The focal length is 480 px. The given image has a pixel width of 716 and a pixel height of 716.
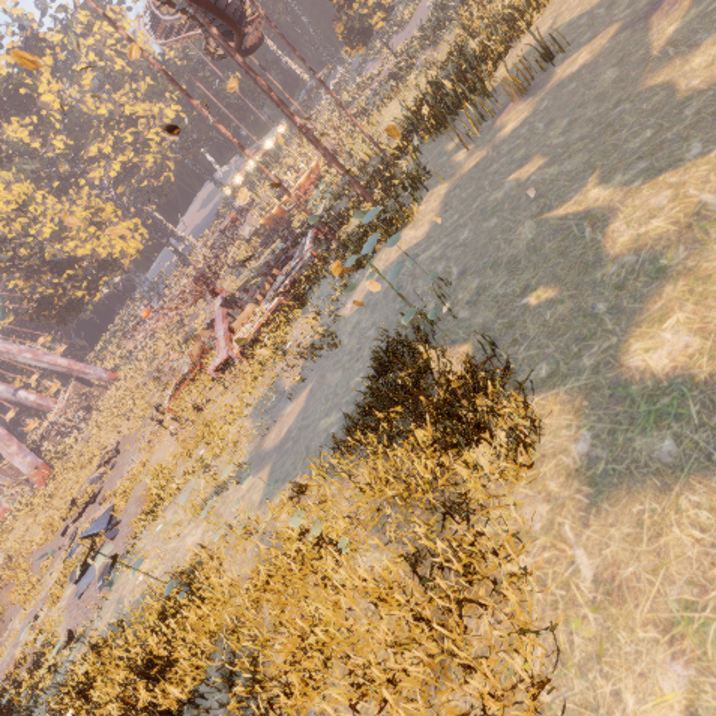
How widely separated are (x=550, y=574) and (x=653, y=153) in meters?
6.83

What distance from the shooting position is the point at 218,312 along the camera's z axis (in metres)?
25.2

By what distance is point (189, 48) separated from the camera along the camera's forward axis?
75.1m

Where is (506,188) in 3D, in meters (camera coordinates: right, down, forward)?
(3.47, -3.91, 10.93)

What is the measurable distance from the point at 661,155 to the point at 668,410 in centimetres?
490

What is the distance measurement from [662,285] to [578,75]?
927 centimetres

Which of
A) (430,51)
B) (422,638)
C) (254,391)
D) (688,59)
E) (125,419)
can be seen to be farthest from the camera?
(125,419)

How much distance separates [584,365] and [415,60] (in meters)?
37.1

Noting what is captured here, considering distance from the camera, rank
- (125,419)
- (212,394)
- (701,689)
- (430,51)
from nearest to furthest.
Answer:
1. (701,689)
2. (212,394)
3. (430,51)
4. (125,419)

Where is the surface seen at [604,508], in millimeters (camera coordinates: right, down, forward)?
(2441, 1488, 4479)

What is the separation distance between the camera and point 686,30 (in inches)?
359

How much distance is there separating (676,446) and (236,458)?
478 inches

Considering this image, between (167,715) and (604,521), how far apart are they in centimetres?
736

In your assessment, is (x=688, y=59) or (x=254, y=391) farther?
(x=254, y=391)

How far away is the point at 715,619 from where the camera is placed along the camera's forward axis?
10.8 feet

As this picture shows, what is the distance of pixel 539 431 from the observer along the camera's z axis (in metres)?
5.39

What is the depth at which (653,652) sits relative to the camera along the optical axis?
137 inches

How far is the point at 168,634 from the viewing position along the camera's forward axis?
9321 millimetres

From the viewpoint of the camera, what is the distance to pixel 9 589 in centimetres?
3164

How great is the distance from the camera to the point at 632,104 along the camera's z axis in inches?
352

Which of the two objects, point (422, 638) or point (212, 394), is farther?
point (212, 394)

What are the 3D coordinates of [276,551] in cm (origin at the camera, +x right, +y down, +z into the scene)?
(-134, 330, 823)

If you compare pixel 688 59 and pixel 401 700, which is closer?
pixel 401 700
